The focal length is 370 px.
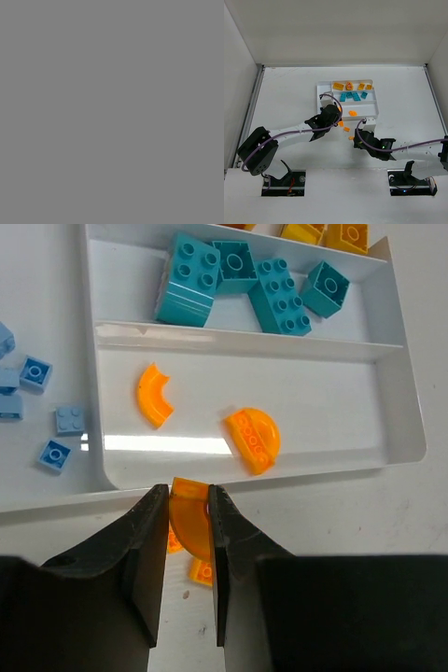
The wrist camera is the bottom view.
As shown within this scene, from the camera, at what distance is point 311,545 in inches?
11.38

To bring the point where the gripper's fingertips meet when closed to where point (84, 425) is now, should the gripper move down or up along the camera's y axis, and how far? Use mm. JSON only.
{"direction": "up", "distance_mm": 33}

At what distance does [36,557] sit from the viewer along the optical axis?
0.684 feet

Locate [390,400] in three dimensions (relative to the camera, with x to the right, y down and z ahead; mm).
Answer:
(151, -44, 337)

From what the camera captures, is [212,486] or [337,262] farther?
[337,262]

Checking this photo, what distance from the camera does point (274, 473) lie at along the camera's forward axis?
0.930 feet

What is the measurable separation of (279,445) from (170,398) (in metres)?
0.090

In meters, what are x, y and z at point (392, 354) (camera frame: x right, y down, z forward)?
(0.150, -0.084, 0.332)

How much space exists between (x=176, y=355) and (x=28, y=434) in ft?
0.371

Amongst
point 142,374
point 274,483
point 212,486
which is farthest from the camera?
point 274,483

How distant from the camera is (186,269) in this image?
230mm

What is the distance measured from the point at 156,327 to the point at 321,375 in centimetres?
15.6

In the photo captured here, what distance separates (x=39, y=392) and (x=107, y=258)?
108 millimetres

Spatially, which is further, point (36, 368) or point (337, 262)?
point (337, 262)

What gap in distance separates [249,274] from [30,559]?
0.803ft

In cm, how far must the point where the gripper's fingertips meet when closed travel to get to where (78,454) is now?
11.1

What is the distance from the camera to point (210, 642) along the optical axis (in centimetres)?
24.4

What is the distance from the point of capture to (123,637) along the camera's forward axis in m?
0.072

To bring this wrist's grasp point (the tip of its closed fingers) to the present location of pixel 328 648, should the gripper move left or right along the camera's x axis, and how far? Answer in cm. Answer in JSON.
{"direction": "right", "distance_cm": 2.1}

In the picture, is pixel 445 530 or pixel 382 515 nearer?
pixel 382 515

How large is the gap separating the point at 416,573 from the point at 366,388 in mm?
331

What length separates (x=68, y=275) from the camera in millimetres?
240

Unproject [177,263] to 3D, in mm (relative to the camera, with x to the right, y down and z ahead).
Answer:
(-29, -116, 230)

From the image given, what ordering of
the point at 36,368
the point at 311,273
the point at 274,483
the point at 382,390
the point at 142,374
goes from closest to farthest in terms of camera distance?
the point at 36,368 → the point at 142,374 → the point at 274,483 → the point at 311,273 → the point at 382,390

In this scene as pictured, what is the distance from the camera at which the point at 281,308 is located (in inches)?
10.96

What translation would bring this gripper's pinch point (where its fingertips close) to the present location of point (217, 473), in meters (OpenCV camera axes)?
(0.007, 0.000, 0.114)

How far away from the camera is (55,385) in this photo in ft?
0.742
